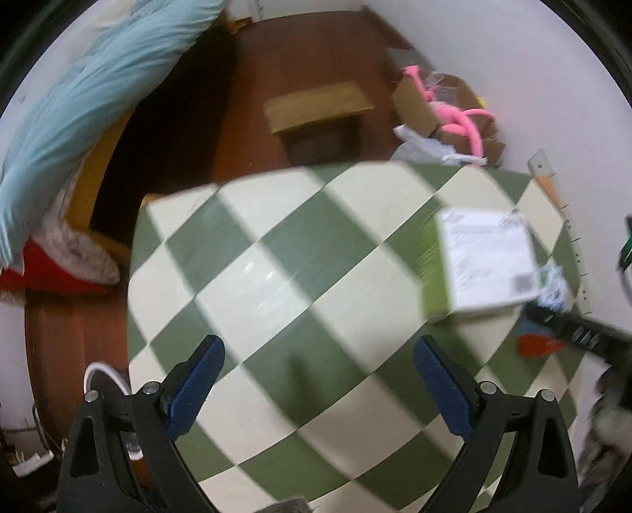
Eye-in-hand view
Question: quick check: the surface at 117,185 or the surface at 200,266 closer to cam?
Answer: The surface at 200,266.

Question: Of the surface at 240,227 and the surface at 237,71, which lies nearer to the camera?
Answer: The surface at 240,227.

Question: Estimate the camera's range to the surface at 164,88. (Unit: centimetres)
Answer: 89.6 centimeters.

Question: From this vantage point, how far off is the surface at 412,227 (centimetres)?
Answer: 20.4 centimeters.

